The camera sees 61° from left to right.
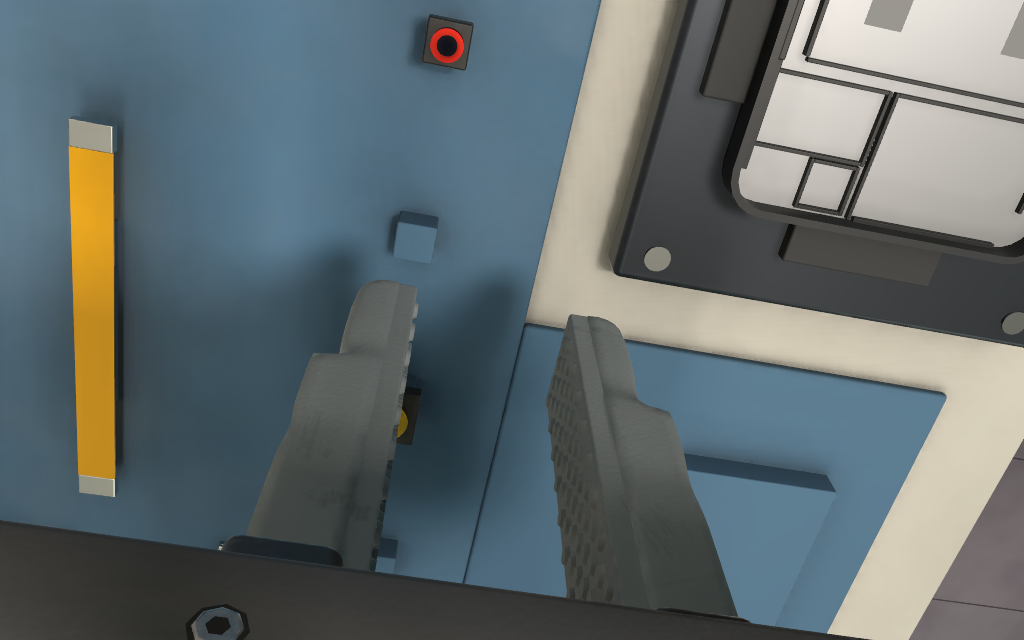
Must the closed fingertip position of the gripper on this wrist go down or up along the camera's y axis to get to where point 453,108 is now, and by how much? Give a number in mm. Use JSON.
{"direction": "up", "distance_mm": 51}

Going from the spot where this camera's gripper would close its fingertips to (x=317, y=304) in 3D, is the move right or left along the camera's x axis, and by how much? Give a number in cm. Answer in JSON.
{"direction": "left", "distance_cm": 4.2}

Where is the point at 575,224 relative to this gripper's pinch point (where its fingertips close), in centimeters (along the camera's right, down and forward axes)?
(2.0, -2.7, 4.1)

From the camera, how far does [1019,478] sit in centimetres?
126.5

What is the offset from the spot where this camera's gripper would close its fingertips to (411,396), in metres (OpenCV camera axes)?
(-0.019, 0.014, 0.044)

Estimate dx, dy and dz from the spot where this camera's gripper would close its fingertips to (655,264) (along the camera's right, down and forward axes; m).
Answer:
(0.038, -0.017, 0.033)

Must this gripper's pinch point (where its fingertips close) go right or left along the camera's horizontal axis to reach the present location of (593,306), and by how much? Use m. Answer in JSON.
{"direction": "right", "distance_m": 0.026}

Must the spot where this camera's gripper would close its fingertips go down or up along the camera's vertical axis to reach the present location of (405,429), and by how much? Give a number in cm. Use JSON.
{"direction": "down", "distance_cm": 2.2}

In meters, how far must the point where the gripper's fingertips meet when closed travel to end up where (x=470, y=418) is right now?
0.065

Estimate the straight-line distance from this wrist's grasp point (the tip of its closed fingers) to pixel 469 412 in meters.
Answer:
0.064

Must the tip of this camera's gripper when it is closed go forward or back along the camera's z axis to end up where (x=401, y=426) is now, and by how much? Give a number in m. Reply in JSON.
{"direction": "forward", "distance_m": 0.045}

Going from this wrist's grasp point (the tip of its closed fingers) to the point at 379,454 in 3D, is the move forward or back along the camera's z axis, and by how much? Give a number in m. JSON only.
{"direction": "back", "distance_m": 0.052}

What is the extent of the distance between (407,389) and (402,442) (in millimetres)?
15

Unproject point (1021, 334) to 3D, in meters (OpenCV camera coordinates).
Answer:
(0.124, 0.004, 0.210)

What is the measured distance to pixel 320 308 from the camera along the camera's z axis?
21.0 cm

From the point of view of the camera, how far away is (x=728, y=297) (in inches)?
8.48

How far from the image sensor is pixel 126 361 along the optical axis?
0.705ft

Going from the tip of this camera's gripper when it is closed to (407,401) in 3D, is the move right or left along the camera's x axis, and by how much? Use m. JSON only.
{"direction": "left", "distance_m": 0.020}
